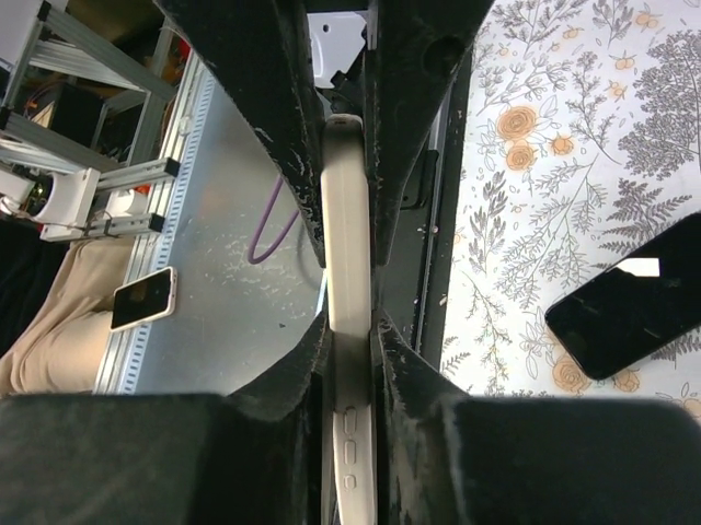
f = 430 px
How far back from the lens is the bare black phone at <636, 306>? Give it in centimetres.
33.8 cm
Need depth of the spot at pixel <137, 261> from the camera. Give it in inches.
30.2 in
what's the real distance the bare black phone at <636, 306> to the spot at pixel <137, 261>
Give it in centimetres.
75.2 cm
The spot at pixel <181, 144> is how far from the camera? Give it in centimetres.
80.1 cm
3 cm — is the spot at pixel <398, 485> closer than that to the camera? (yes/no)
no
